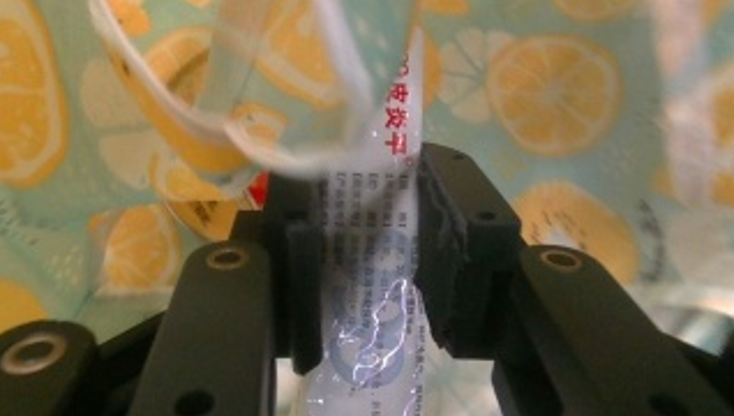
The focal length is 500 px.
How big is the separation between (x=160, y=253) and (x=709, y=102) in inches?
8.03

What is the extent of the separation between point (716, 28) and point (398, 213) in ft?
0.558

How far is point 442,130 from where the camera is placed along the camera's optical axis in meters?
0.185

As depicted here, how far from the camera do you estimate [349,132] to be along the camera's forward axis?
0.334 ft

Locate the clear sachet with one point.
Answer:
(368,303)

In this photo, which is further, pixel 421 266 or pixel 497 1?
pixel 497 1

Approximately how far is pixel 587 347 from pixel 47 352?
0.068 metres

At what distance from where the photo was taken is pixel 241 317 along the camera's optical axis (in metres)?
0.065

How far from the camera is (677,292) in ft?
0.594

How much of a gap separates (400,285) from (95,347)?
59 mm

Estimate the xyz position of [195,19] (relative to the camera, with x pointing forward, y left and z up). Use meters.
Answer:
(0.194, 0.067, 0.074)

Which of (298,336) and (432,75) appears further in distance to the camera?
(432,75)

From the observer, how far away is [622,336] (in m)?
0.065

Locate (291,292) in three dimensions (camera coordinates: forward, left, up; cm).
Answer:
(8.2, 1.3, -1.4)

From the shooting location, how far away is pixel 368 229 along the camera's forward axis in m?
0.103

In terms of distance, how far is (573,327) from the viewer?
0.218 feet

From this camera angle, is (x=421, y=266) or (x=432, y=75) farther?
(x=432, y=75)

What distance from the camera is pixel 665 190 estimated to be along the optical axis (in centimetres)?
19.2
